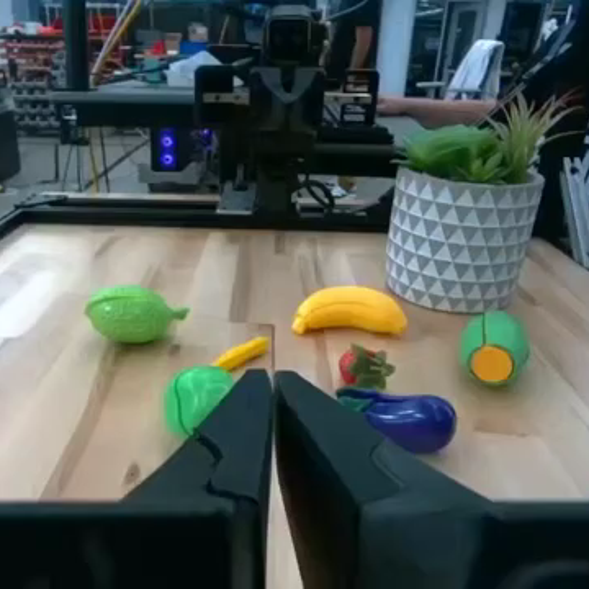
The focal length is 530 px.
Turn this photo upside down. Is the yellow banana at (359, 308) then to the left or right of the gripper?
left
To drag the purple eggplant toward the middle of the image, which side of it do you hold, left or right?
left
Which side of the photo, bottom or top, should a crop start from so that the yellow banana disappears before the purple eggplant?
top
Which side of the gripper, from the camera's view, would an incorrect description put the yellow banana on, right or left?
left
